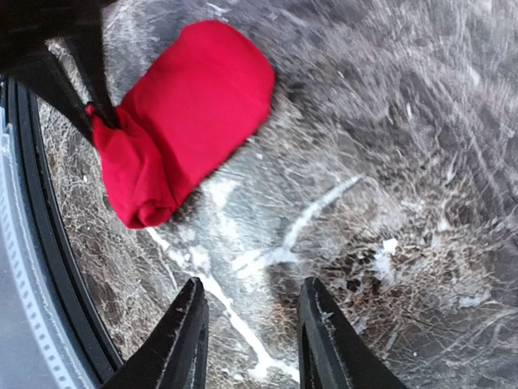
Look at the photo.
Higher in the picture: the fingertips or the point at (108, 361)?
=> The fingertips are higher in the picture.
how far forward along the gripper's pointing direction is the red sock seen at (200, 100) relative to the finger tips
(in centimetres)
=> 8.5 centimetres or so.
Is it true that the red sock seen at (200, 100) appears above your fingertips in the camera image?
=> Yes.
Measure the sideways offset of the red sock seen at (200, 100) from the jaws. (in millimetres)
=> It's 28 millimetres left.
